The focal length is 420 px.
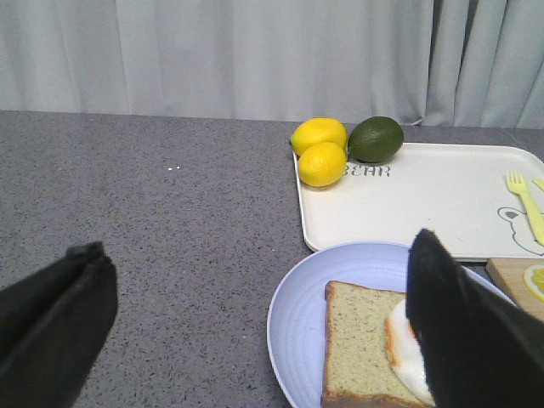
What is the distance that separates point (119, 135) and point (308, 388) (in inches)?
19.80

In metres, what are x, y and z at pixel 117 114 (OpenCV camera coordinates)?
(-0.273, -0.125, 0.737)

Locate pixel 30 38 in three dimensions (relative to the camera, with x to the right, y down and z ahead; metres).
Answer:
(-0.383, -0.231, 0.663)

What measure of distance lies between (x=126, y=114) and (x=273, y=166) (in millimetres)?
302

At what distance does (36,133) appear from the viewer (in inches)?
26.12

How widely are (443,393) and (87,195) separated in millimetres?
518

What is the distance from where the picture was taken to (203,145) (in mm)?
657

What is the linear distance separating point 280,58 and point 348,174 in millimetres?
237

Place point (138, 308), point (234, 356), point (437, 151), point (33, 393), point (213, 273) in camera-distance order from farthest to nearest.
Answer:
1. point (437, 151)
2. point (213, 273)
3. point (138, 308)
4. point (234, 356)
5. point (33, 393)

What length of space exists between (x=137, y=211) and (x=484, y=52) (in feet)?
1.95

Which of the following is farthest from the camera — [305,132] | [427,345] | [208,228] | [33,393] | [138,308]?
[305,132]

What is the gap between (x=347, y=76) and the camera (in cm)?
71.9

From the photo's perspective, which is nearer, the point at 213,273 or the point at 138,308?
the point at 138,308

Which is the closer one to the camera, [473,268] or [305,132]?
[473,268]

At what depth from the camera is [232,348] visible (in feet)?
1.17

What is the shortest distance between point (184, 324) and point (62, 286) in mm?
317

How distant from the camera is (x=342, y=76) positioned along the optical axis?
2.356 ft

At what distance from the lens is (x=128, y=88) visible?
0.71 meters

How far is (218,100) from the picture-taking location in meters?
0.73

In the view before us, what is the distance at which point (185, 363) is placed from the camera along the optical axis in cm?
34.2

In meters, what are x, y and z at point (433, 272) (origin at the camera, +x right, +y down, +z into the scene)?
(0.035, 0.019, 0.090)

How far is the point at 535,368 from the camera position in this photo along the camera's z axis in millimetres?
65

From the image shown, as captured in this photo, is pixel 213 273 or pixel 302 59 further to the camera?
pixel 302 59
